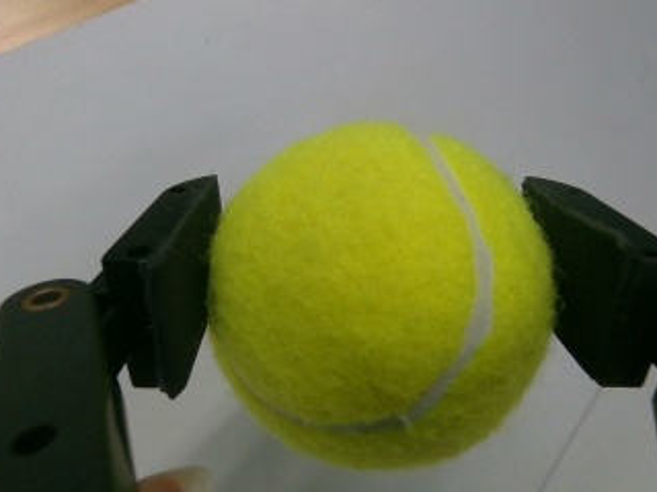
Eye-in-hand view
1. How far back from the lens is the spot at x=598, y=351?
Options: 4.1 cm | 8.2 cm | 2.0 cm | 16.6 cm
8.2 cm
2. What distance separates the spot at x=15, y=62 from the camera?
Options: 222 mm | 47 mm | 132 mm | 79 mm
222 mm
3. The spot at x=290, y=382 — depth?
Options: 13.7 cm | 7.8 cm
7.8 cm
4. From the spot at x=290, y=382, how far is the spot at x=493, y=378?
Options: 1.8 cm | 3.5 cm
3.5 cm
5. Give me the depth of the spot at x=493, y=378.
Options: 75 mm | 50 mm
75 mm
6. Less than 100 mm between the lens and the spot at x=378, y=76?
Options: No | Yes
No
